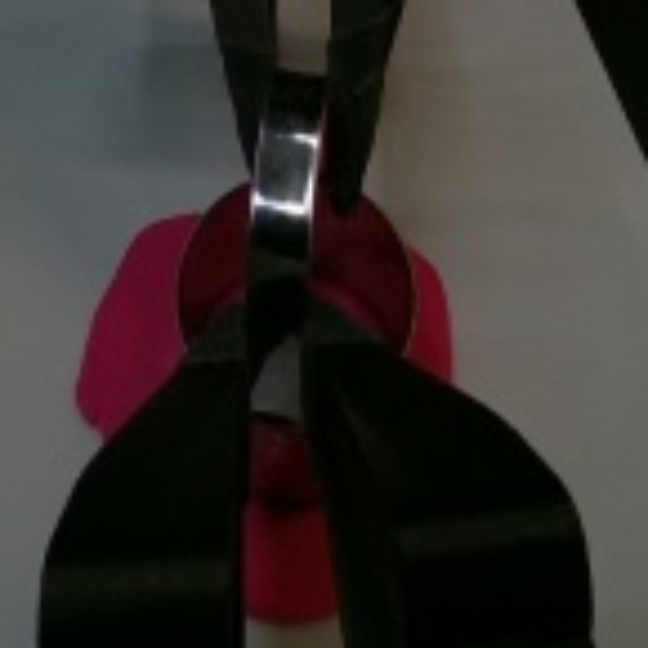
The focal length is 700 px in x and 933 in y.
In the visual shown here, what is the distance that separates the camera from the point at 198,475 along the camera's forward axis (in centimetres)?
8.7

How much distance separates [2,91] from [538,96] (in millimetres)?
180

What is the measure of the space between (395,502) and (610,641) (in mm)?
111

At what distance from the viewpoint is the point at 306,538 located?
16.8cm

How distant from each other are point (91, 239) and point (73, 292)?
0.01 meters

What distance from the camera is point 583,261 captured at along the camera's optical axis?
0.702 ft

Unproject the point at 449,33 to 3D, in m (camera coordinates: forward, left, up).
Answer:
(0.250, -0.045, 0.078)

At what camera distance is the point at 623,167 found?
9.11 inches

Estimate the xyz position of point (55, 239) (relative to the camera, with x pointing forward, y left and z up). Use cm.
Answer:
(19.6, 7.8, 1.8)

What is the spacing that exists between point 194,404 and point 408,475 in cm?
3.6

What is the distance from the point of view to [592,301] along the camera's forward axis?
0.21m

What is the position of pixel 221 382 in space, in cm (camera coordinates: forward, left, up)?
(11.2, 1.7, -0.7)

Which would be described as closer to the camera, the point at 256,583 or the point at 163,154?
the point at 256,583

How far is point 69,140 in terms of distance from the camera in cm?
21.1

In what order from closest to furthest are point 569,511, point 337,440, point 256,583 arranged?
point 569,511 < point 337,440 < point 256,583

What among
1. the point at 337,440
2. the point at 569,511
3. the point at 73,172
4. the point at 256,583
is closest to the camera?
the point at 569,511

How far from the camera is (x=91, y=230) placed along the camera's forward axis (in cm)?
19.8

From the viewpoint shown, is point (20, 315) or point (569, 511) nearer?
point (569, 511)

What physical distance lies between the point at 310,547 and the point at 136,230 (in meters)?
0.09

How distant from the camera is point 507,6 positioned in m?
0.26

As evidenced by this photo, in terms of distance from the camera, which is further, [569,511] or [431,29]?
[431,29]

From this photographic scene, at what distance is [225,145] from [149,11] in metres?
0.06

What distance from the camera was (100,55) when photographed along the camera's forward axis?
227mm
